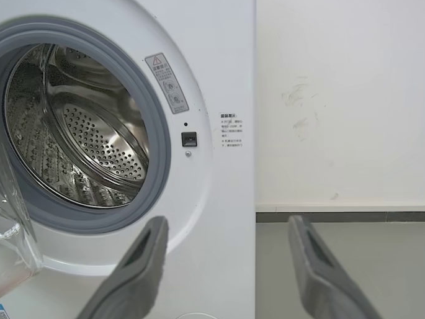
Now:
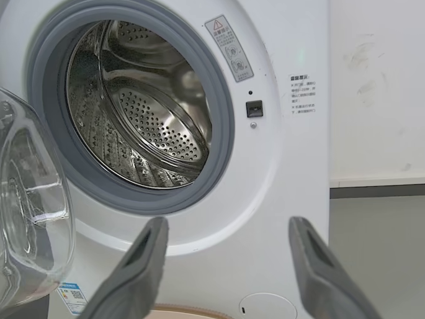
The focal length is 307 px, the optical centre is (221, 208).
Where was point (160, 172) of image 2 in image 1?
[101, 189]
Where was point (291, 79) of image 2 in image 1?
[221, 116]
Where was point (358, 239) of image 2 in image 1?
[291, 262]
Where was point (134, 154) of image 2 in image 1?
[75, 170]
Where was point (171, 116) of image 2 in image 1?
[116, 135]
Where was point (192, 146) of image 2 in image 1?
[136, 165]
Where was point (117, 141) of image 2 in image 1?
[58, 156]
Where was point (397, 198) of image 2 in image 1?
[327, 224]
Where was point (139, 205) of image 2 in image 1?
[75, 223]
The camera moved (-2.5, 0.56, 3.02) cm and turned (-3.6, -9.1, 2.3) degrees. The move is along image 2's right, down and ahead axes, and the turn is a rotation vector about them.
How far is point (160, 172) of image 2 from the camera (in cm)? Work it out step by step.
Same point in image 1: (101, 189)
Lens distortion: small
With the camera's turn undone = (101, 189) rotated by (3.6, 9.1, -2.3) degrees = (153, 175)
Parallax in x = 153 - 160 = -7 px, too small to triangulate
Estimated depth: about 82.1 cm
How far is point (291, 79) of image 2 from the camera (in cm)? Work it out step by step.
Same point in image 1: (221, 116)
Lens distortion: small
With the camera's turn undone = (221, 116) rotated by (3.6, 9.1, -2.3) degrees = (266, 92)
Parallax in x = 266 - 291 = -25 px
Pixels from centre = 266 - 221 = 45 px
Depth = (focal length * move right - pixels from centre * move ahead) / parallax = (307 * (-2.5) - 45 * 3.02) / (-25) = (-767.5 - 135.9) / (-25) = -903.4 / (-25) = 36.1 cm
